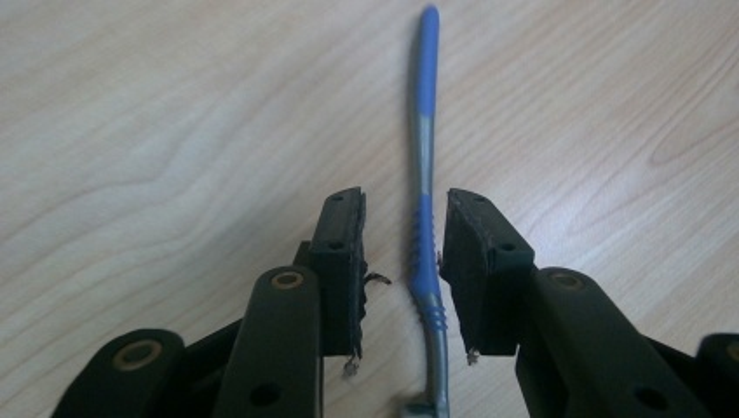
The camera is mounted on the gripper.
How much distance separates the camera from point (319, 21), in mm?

157

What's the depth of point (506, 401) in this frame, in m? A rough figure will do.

0.15

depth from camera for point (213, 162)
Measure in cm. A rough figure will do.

15

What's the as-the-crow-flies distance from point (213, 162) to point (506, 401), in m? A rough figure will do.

0.15

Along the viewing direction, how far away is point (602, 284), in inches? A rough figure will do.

6

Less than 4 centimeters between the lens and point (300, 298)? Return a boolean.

false

